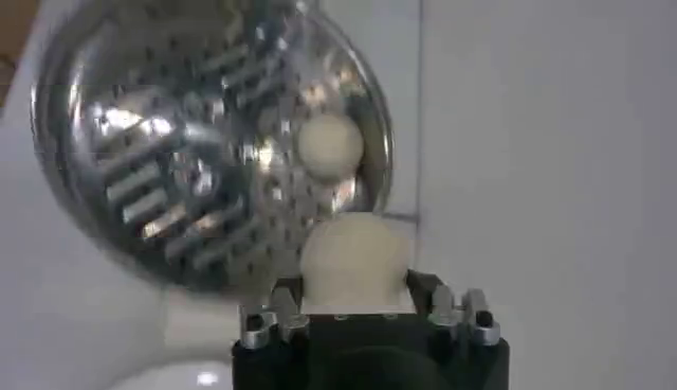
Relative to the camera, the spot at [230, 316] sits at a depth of eighteen inches.
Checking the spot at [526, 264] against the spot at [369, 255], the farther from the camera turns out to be the spot at [526, 264].
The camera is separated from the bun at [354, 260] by seven inches.
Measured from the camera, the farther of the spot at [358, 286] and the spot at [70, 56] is the spot at [70, 56].
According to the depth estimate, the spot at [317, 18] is fourteen inches from the camera.
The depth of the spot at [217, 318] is seventeen inches.
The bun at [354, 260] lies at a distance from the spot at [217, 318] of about thirteen inches.
